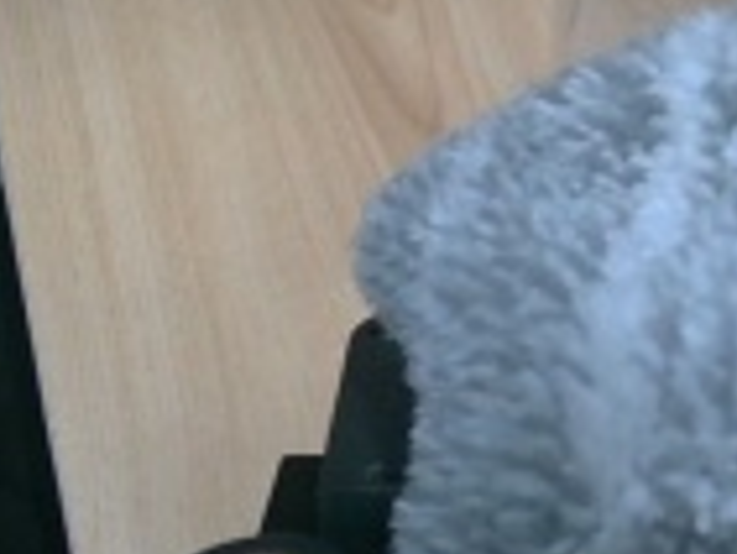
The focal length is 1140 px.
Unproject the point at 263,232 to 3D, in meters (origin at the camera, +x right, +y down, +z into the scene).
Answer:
(-0.023, -0.010, 0.259)

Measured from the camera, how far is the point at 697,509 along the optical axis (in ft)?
0.227

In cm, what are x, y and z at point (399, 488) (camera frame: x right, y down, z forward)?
(0.2, 1.5, 7.9)

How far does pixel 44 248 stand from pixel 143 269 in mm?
24

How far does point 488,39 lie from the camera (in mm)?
280

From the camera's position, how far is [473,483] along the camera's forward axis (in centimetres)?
7.6

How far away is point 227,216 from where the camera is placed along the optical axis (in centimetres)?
26.2

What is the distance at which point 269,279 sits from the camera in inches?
9.95

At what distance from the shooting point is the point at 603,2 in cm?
28.1

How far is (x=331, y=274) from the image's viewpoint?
25.2 cm

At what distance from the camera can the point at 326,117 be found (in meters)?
0.273

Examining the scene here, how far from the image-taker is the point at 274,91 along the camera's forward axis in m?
0.279

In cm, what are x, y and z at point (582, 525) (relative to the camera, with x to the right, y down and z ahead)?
(1.4, 1.6, 7.3)
